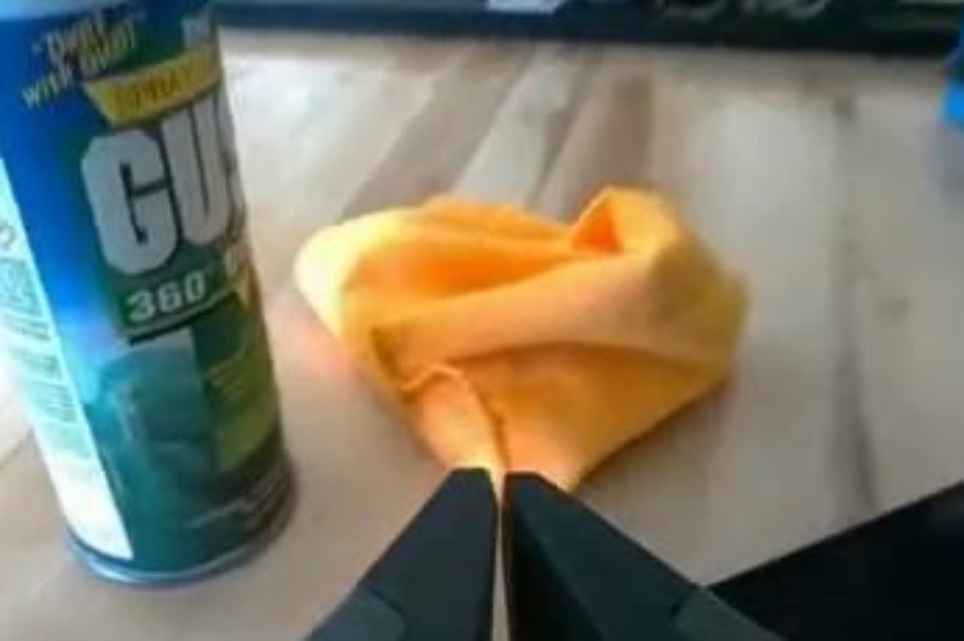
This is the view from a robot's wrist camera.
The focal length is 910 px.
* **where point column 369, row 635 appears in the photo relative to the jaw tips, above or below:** below
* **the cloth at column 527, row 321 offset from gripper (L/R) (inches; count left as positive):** -0.9
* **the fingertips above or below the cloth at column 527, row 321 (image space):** below
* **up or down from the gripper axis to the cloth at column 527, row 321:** down
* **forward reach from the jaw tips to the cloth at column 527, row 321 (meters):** 0.145
